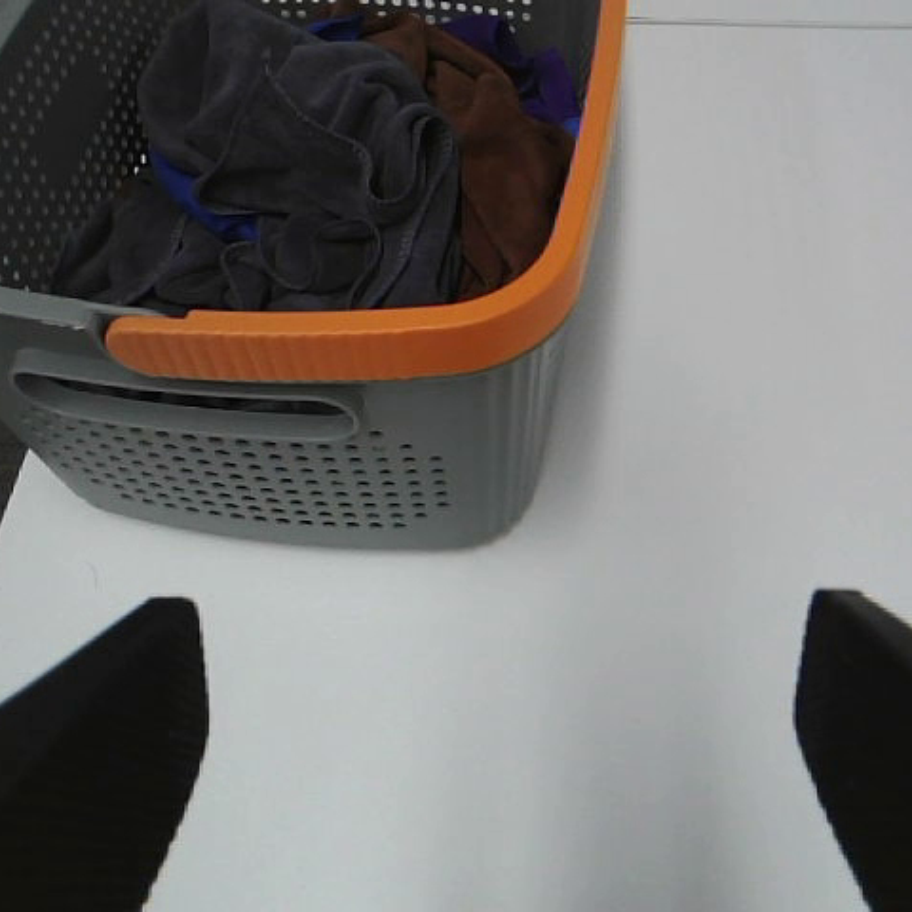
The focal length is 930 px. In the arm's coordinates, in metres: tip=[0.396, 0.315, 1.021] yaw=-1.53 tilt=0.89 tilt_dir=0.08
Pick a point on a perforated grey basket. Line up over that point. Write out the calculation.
Perforated grey basket: at (399, 464)
Where the gripper would land: (518, 866)
Gap right in the image ≈ -0.044 m
Gap up in the image ≈ 0.131 m
Image right, in the arm's axes = (cos(yaw), sin(yaw)) = (cos(-1.53), sin(-1.53)) = (0.041, -0.999)
Image up, in the arm's axes = (-sin(yaw), cos(yaw)) = (0.999, 0.041)
Move = gap right × image right + gap up × image up = -0.044 × (0.041, -0.999) + 0.131 × (0.999, 0.041) = (0.129, 0.049) m
Goal = tip + move = (0.396, 0.315) + (0.129, 0.049) = (0.525, 0.364) m
Distance to move = √(0.129² + 0.049²) = 0.138 m
Already lined up (within 0.02 m)? 0.138 ≥ 0.02, so no
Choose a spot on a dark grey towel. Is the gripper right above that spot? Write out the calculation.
Dark grey towel: at (310, 133)
Where the gripper would land: (518, 866)
Gap right in the image ≈ -0.091 m
Gap up in the image ≈ 0.292 m
Image right, in the arm's axes = (cos(yaw), sin(yaw)) = (cos(-1.53), sin(-1.53)) = (0.041, -0.999)
Image up, in the arm's axes = (-sin(yaw), cos(yaw)) = (0.999, 0.041)
Move = gap right × image right + gap up × image up = -0.091 × (0.041, -0.999) + 0.292 × (0.999, 0.041) = (0.288, 0.103) m
Goal = tip + move = (0.396, 0.315) + (0.288, 0.103) = (0.684, 0.418) m
Distance to move = √(0.288² + 0.103²) = 0.306 m
Lined up (within 0.02 m)? 0.306 ≥ 0.02, so no
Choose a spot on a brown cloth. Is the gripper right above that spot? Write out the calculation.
Brown cloth: at (513, 152)
Where the gripper would land: (518, 866)
Gap right in the image ≈ 0.001 m
Gap up in the image ≈ 0.316 m
Image right, in the arm's axes = (cos(yaw), sin(yaw)) = (cos(-1.53), sin(-1.53)) = (0.041, -0.999)
Image up, in the arm's axes = (-sin(yaw), cos(yaw)) = (0.999, 0.041)
Move = gap right × image right + gap up × image up = 0.001 × (0.041, -0.999) + 0.316 × (0.999, 0.041) = (0.316, 0.012) m
Goal = tip + move = (0.396, 0.315) + (0.316, 0.012) = (0.712, 0.327) m
Distance to move = √(0.316² + 0.012²) = 0.316 m
Lined up (within 0.02 m)? 0.316 ≥ 0.02, so no
